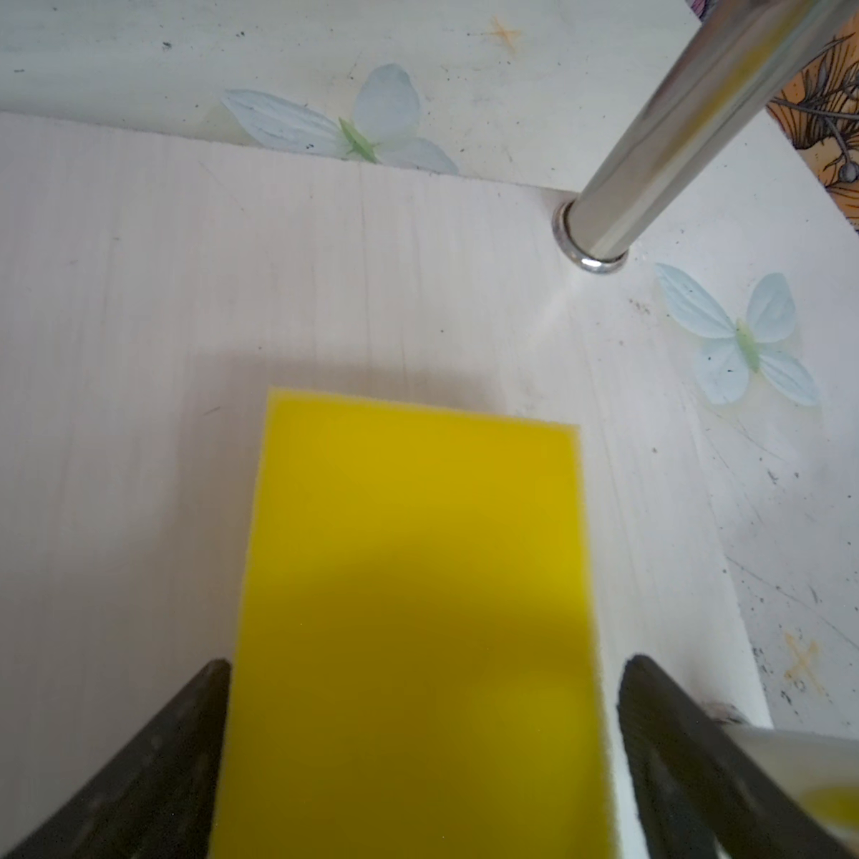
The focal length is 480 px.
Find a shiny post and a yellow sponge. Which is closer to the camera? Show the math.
Shiny post: pixel (677, 127), depth ≈ 13.0 cm
Yellow sponge: pixel (416, 595), depth ≈ 8.6 cm
Comparison: 8.6 < 13.0
Closer to the camera: yellow sponge
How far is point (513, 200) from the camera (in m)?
0.17
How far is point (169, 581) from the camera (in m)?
0.11
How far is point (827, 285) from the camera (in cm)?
32.1
